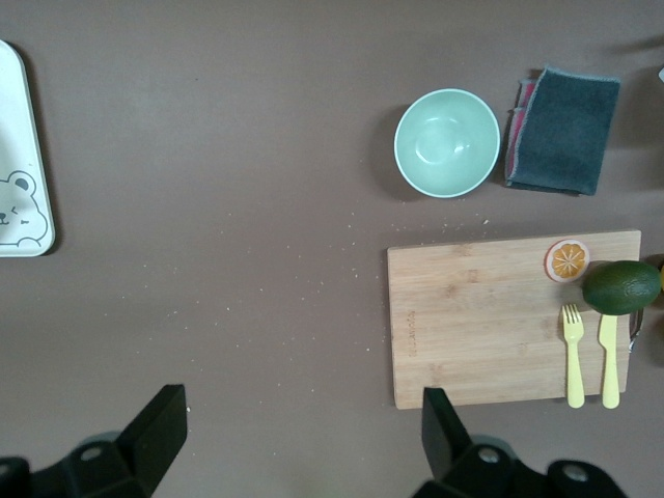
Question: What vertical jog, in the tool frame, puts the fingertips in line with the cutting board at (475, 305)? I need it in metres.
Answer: Down: 0.057 metres

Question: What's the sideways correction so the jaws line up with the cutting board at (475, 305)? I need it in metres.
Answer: Right: 0.203 metres

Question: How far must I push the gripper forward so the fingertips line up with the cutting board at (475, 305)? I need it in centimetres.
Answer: 36.6 centimetres

